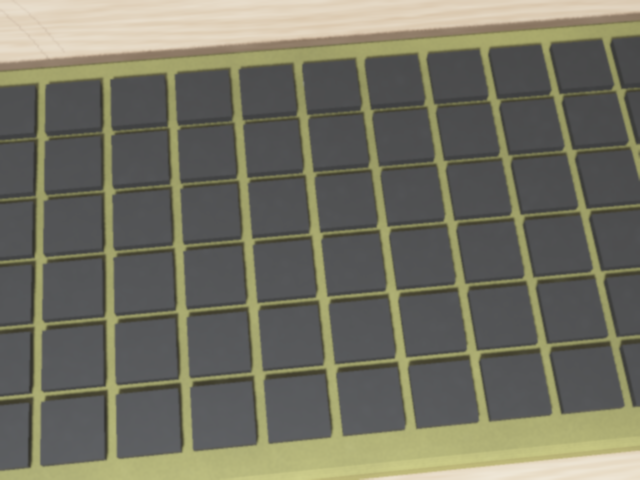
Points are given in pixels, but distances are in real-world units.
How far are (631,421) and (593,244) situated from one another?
50 millimetres

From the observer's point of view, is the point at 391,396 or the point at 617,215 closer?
the point at 391,396

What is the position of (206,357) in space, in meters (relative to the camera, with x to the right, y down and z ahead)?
(-0.030, 0.031, 0.240)

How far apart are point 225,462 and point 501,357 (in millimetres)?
76

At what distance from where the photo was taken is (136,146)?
0.866 ft

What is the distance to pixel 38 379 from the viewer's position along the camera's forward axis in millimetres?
241

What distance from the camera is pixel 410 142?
0.27 m

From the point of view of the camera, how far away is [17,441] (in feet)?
0.76

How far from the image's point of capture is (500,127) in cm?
27.1

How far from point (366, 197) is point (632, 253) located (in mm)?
75

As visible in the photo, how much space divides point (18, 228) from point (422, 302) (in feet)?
0.37

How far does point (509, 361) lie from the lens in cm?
24.1

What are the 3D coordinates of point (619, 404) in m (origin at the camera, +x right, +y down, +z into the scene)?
(0.077, 0.042, 0.237)

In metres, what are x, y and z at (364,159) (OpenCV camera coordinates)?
(0.013, -0.023, 0.263)

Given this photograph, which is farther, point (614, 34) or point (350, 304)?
point (614, 34)

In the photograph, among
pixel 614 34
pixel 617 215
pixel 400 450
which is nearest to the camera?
pixel 400 450

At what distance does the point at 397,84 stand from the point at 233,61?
0.165 ft

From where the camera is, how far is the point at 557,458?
0.24 meters

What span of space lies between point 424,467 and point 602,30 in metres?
0.15

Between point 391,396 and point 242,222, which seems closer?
point 391,396

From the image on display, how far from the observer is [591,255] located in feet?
0.84

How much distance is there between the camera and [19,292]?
0.25m

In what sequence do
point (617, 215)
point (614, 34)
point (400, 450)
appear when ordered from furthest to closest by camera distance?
point (614, 34) → point (617, 215) → point (400, 450)
